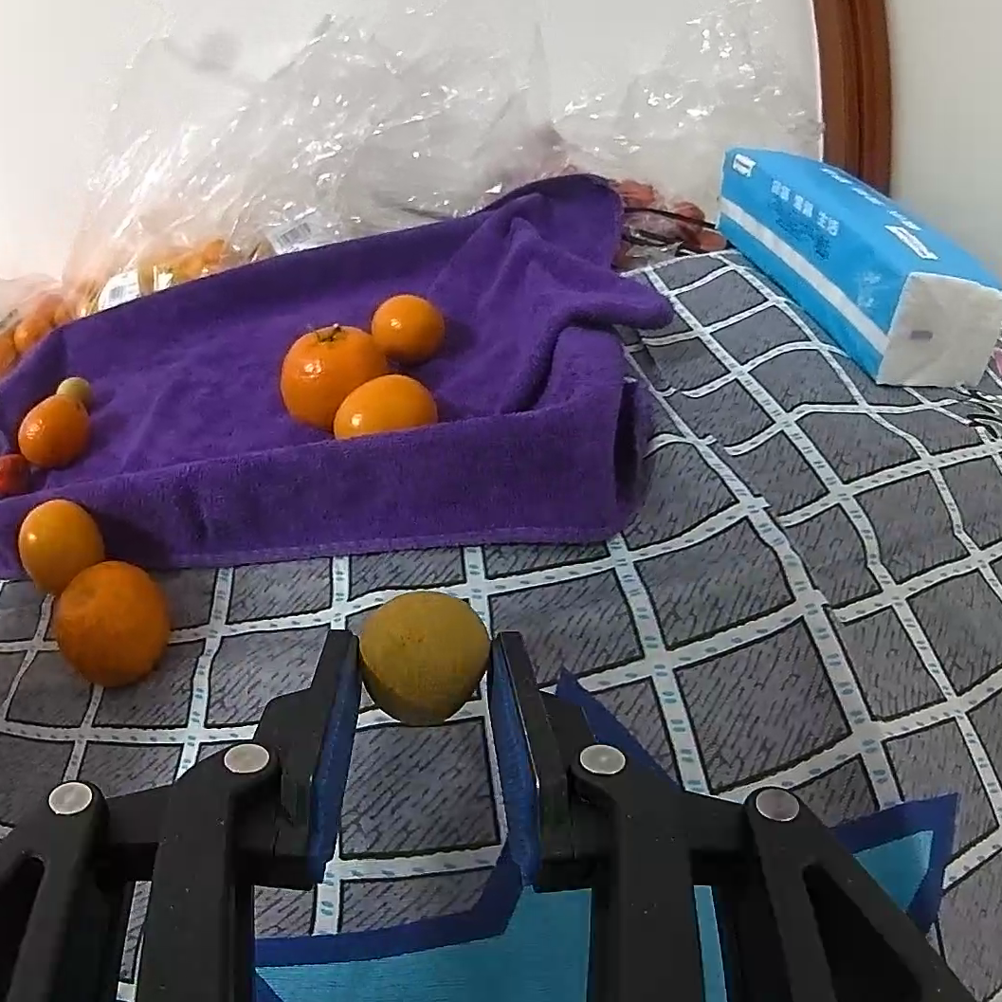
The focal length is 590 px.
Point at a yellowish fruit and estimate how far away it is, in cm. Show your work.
Location: (424, 657)
Edges: (424, 591), (424, 725)
Size in pixels = 725 − 591 = 134 px
Real size ≈ 2.6 cm
Distance from the camera = focal length × real size ÷ size in pixels = 590 × 2.6 ÷ 134 = 11.4 cm
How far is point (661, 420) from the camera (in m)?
0.189
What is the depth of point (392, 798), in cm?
12.3
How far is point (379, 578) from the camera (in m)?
0.174
